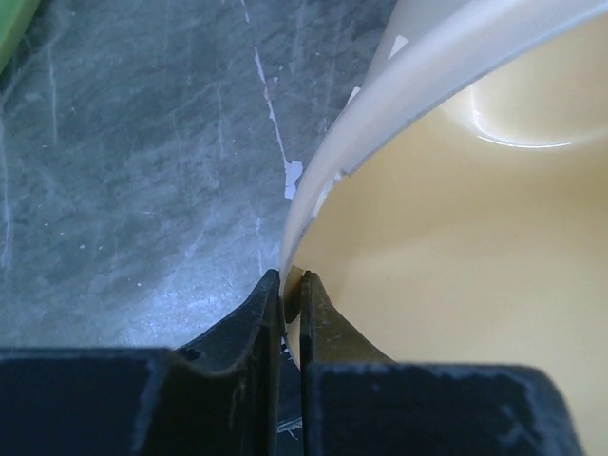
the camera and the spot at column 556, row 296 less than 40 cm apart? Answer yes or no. Yes
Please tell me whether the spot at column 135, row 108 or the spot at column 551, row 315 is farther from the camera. Probably the spot at column 135, row 108.
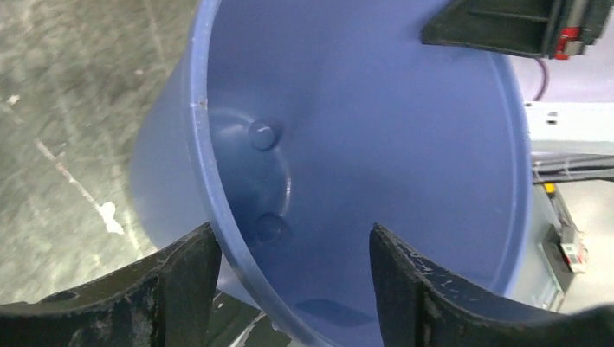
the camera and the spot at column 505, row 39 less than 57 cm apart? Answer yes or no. Yes
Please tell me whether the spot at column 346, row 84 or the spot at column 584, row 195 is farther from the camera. Probably the spot at column 584, row 195.
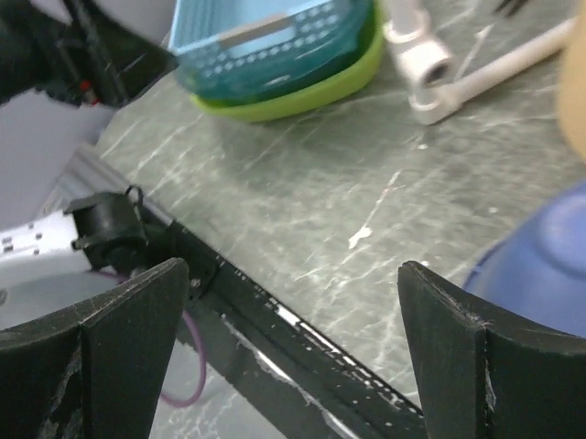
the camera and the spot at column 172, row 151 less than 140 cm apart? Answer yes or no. Yes
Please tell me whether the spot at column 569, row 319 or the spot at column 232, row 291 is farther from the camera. Probably the spot at column 232, row 291.
